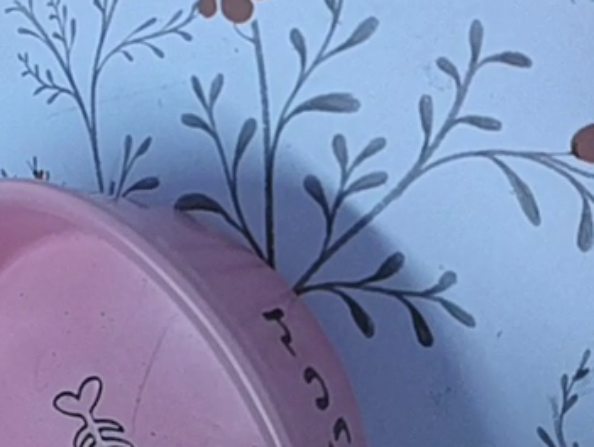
dist the spot at pixel (542,251) to the spot at pixel (104,141)? Use cm. Tell me briefly. Looks like 9.9 centimetres.
How far is the spot at pixel (188,413) from the spot at pixel (329,202)? Use cm. Tell me briefly. Straight line: 5.1 centimetres.
Could you work out the distance between the spot at pixel (520,302) and the spot at pixel (275,212)? Use cm. Tell me briefly. 5.1 centimetres or so.
